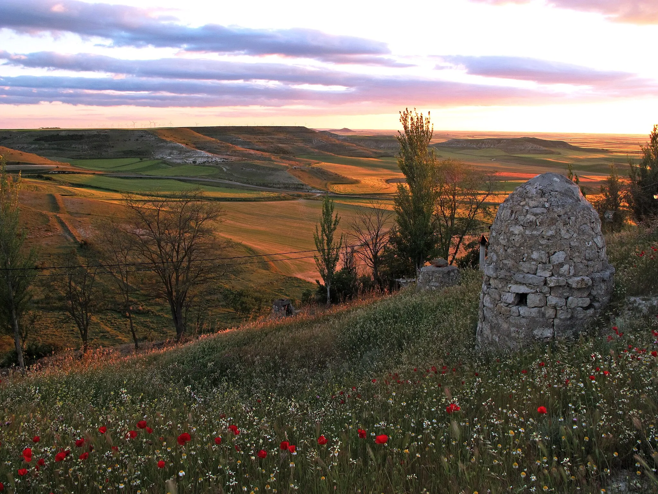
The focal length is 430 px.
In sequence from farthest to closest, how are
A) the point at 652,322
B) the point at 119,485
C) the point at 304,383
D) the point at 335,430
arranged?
the point at 304,383 > the point at 652,322 > the point at 335,430 > the point at 119,485

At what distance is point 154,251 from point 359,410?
26.9 metres

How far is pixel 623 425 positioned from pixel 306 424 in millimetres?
3128

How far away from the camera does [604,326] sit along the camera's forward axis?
7.41 meters

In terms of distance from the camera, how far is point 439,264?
18.0 meters

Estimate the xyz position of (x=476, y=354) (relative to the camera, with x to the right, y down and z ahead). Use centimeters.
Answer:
(280, 204, 818)

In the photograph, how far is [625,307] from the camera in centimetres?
762

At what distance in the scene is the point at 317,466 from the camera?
369 cm

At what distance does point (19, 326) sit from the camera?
27.0 m

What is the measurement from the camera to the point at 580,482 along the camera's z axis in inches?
125

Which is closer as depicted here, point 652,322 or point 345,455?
point 345,455

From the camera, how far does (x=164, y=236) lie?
29188 mm

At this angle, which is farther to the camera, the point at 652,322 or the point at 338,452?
the point at 652,322

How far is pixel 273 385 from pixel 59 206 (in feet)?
167

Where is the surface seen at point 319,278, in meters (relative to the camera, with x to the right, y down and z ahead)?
(-0.97, 3.08, 42.91)

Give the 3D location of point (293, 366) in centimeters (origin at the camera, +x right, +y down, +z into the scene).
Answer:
(-84, 285, 1033)

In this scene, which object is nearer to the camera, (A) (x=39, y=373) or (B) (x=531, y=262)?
(B) (x=531, y=262)

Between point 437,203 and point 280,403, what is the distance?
30.3 metres

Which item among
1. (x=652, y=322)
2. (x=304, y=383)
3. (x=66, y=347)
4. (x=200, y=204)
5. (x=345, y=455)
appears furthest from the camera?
(x=200, y=204)

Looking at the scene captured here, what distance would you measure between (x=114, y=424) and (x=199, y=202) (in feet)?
115

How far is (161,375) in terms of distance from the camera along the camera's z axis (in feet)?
36.6

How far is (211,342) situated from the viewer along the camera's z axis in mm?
14898

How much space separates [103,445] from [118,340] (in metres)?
27.9
